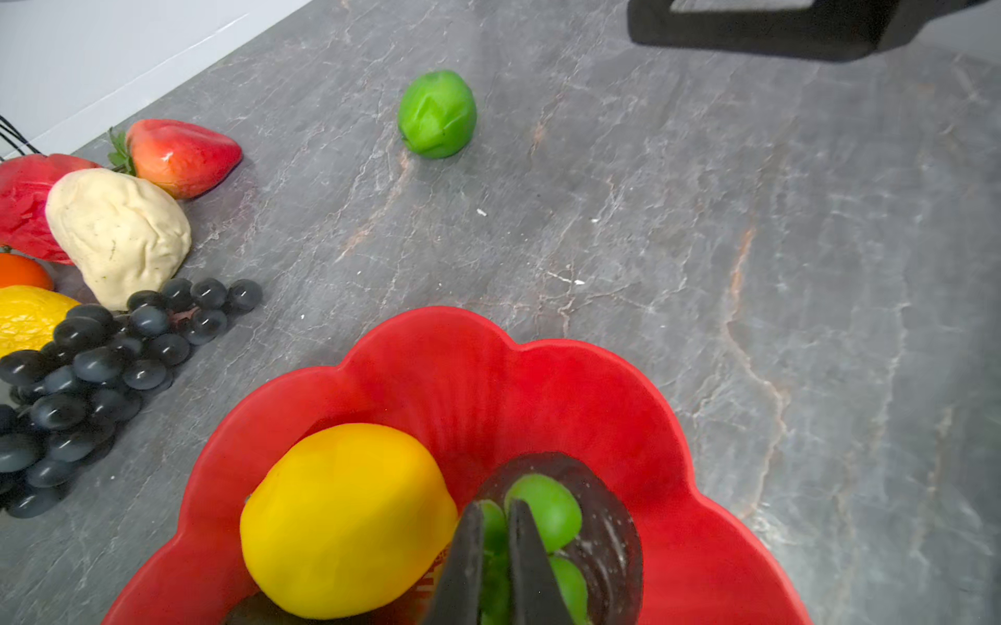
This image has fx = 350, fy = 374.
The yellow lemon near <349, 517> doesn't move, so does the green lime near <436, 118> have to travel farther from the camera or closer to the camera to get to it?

Closer.

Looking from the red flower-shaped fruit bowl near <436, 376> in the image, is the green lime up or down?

Up.

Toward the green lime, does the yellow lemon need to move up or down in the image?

Up.

